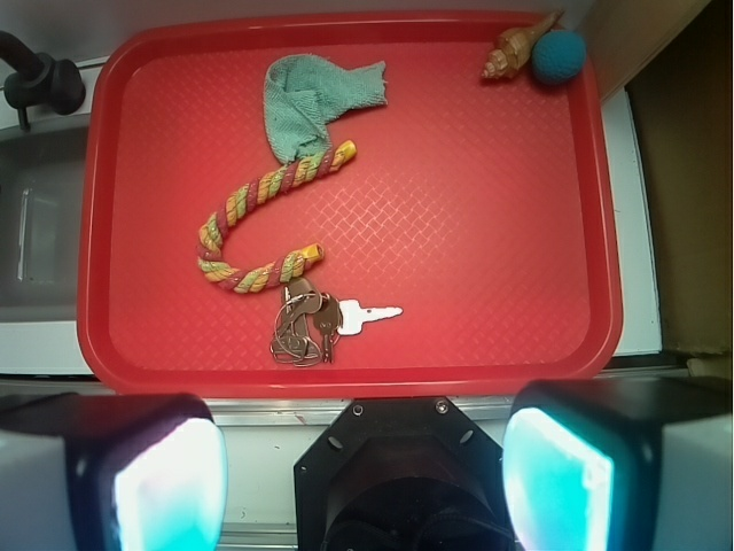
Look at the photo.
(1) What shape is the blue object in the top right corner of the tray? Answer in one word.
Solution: Round
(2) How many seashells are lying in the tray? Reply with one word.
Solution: One
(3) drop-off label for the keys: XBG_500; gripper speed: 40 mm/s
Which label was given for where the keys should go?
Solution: The keys should go to XBG_500.
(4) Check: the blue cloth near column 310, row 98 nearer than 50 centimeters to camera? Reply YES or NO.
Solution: YES.
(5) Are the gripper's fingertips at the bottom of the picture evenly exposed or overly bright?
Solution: They are overly bright, with a washed-out white and cyan glow.
